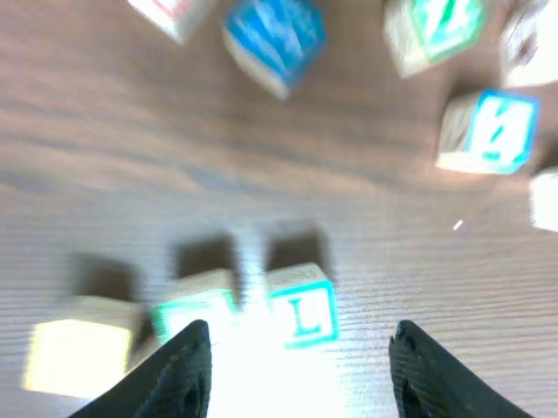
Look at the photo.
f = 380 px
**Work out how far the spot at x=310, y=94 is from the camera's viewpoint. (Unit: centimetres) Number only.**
16.4

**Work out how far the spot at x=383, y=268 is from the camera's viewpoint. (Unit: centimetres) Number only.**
18.1

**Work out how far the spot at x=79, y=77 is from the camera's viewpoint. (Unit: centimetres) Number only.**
15.5

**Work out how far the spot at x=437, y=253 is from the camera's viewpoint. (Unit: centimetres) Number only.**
18.2

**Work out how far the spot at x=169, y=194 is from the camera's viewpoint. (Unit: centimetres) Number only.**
16.6

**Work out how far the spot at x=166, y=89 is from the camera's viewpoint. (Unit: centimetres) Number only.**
15.9

